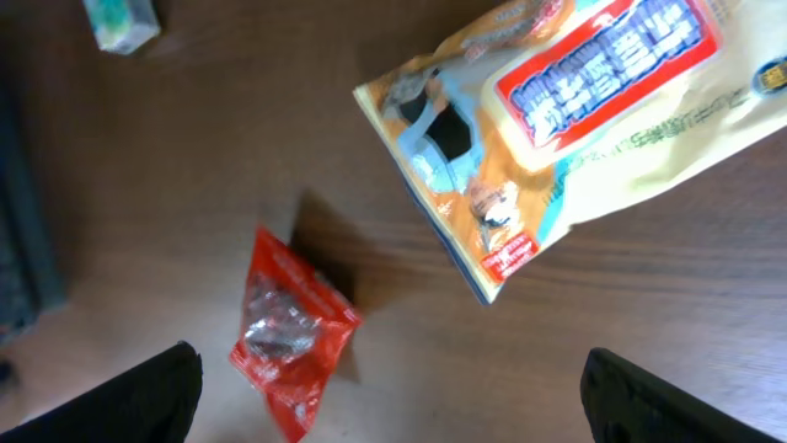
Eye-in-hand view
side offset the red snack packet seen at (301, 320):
left: 0.063 m
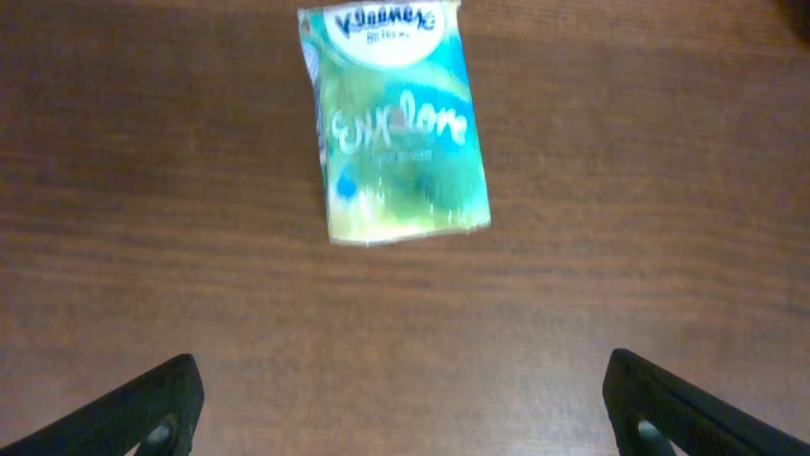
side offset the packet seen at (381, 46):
left: 0.007 m
